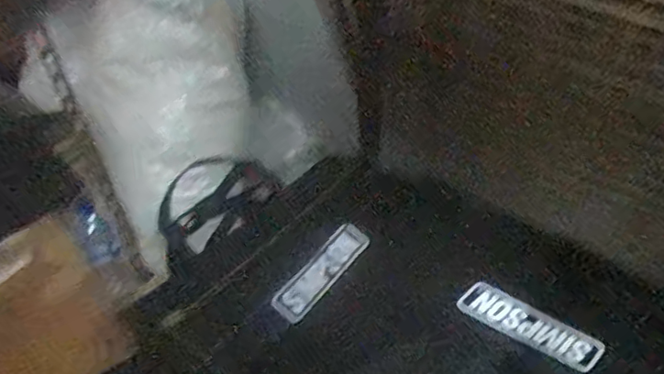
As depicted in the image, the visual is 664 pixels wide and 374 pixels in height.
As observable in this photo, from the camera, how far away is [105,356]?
4.083 feet

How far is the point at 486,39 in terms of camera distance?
1.032 metres

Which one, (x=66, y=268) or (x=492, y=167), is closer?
(x=492, y=167)

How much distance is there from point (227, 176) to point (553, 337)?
0.796m

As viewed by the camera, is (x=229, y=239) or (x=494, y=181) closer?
(x=494, y=181)

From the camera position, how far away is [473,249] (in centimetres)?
112.2

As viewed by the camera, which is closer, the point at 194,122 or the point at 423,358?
the point at 423,358

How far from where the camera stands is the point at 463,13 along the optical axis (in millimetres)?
1010

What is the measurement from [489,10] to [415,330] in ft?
1.979

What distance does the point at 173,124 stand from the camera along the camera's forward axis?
1.302 meters

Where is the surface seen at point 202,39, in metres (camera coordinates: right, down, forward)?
(-0.310, -0.352, 1.369)

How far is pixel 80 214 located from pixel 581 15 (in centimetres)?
105.6

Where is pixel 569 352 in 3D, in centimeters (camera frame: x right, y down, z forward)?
(40.9, 28.5, 98.7)

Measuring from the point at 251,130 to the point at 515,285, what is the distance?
2.346 feet

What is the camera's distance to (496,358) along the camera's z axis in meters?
1.019

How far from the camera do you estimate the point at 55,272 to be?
130.0 cm

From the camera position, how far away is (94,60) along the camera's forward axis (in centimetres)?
156.6

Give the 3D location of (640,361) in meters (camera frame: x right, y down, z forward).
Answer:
(0.520, 0.294, 0.964)

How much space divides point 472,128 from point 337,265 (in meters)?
0.381

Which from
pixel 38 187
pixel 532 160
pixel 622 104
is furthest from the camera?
pixel 38 187

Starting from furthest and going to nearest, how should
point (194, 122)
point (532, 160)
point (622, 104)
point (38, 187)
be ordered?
point (194, 122)
point (38, 187)
point (532, 160)
point (622, 104)

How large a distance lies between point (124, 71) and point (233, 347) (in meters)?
0.749

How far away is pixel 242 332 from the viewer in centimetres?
120.9
